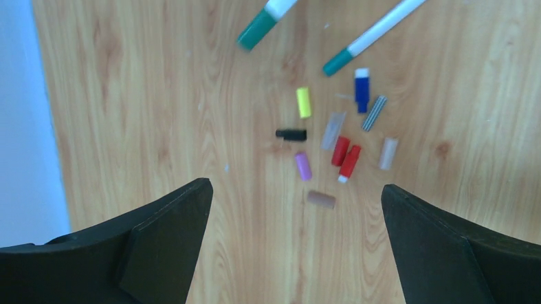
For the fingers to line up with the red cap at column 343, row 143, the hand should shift 4.6 centimeters right.
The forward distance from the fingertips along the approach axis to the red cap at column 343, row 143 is 11.9 centimeters.
